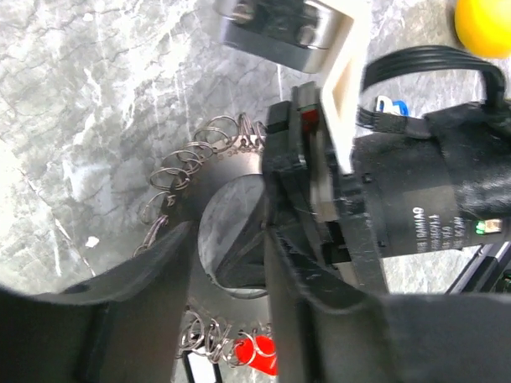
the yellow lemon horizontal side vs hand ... right
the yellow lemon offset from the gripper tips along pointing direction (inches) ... 10.2
